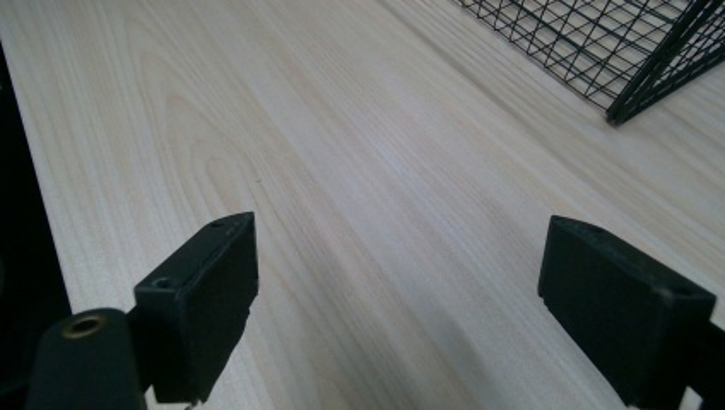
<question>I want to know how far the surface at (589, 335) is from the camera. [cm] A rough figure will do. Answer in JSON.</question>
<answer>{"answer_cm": 8}</answer>
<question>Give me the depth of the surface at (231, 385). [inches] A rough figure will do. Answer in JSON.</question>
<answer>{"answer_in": 5}</answer>
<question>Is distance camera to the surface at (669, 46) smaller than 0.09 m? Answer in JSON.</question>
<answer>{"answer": false}</answer>
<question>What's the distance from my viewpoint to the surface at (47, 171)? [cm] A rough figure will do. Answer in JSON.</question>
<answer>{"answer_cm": 17}</answer>
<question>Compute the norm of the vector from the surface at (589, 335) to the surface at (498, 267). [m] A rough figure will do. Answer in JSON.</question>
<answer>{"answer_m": 0.07}</answer>
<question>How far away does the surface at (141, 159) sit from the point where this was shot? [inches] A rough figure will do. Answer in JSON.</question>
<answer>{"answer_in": 7}</answer>
